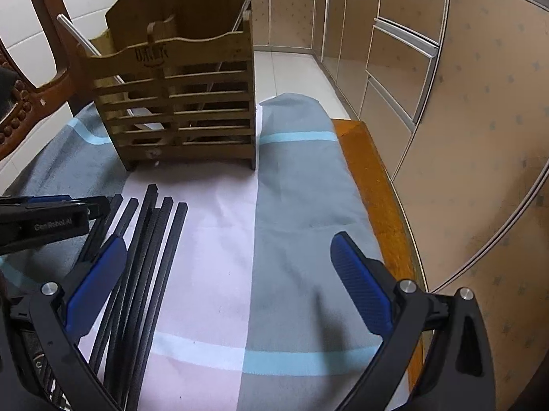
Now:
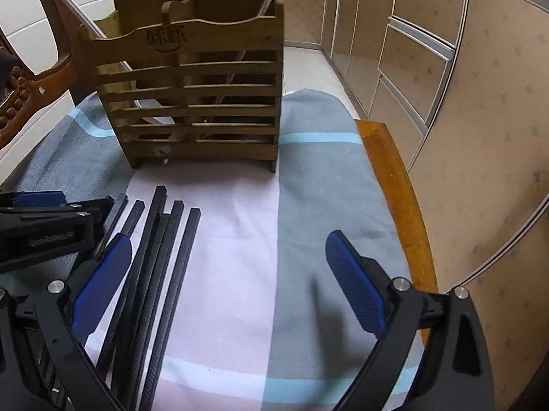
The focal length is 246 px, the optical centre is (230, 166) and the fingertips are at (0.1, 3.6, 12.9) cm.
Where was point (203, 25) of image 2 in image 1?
[182, 42]
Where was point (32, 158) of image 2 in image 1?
[35, 165]
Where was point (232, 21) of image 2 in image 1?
[207, 38]
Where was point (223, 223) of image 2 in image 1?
[207, 215]
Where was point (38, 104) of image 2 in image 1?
[39, 115]
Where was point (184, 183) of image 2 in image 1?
[173, 182]
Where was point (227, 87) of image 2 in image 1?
[207, 95]
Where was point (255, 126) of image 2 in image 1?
[233, 128]
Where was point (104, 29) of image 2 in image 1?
[99, 47]
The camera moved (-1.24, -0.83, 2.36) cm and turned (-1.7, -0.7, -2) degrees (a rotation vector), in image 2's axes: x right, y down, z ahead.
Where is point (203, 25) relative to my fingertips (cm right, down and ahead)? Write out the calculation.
In image 1: (182, 42)
Lens distortion: too large to triangulate
Estimated depth ≈ 12.7 cm
Right of the camera ≈ -1.6 cm
Down from the camera ≈ -8.3 cm
From the fingertips = (right, down, depth) − fingertips = (-1.6, -8.3, 12.7) − (0.1, 3.6, 12.9) = (-1.7, -11.9, -0.2) cm
Between the fingers? no
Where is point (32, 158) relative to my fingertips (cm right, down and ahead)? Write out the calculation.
In image 1: (35, 165)
Lens distortion: too large to triangulate
Estimated depth ≈ 21.6 cm
Right of the camera ≈ -23.0 cm
Down from the camera ≈ -0.9 cm
From the fingertips = (right, down, depth) − fingertips = (-23.0, -0.9, 21.6) − (0.1, 3.6, 12.9) = (-23.1, -4.5, 8.7) cm
Between the fingers? no
